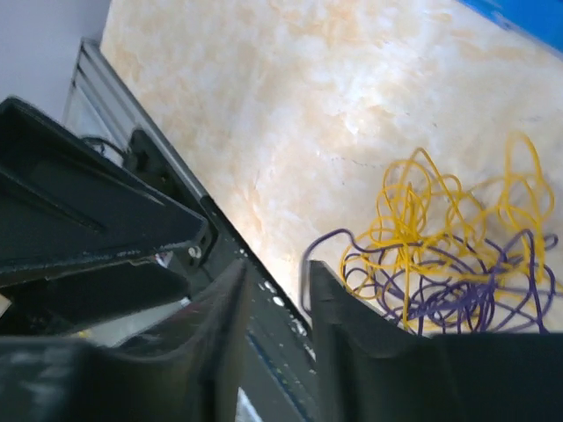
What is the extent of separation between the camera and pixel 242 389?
1.297 feet

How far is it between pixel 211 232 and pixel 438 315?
0.240 metres

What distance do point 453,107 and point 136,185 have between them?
0.200m

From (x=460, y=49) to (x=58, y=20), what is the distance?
55.8cm

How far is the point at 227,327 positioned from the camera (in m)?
0.085

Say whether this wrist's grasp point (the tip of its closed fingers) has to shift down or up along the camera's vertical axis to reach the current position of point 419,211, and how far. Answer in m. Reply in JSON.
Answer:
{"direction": "up", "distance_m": 0.021}

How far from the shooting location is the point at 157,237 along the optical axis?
5.62 inches

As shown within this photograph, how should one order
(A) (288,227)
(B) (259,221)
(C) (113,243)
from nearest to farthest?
(C) (113,243)
(A) (288,227)
(B) (259,221)

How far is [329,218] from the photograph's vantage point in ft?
1.032

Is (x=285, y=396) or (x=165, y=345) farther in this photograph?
(x=285, y=396)

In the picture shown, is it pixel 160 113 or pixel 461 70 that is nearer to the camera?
pixel 461 70

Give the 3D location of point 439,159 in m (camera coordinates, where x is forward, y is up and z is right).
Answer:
(0.251, 0.034, 0.106)

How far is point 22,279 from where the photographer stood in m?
0.124

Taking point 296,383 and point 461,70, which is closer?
point 461,70

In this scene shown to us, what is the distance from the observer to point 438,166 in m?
0.251

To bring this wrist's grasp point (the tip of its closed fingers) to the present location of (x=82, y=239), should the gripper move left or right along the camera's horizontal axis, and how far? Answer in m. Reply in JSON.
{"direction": "left", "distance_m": 0.070}

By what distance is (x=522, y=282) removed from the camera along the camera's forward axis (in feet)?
0.734

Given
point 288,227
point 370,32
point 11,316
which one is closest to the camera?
point 11,316

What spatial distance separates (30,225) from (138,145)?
37.6 cm

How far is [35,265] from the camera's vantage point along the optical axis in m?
0.124

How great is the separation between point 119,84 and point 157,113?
0.103m

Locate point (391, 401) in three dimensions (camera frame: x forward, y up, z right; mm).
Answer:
(46, -24, 14)

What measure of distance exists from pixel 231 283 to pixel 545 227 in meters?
0.195

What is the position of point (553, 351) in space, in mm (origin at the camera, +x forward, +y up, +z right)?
(32, -12, 24)

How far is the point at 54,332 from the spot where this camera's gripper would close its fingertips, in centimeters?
13.3

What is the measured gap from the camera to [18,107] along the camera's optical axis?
13.2cm

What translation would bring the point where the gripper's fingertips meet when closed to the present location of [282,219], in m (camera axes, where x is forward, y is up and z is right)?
(0.200, 0.014, 0.002)
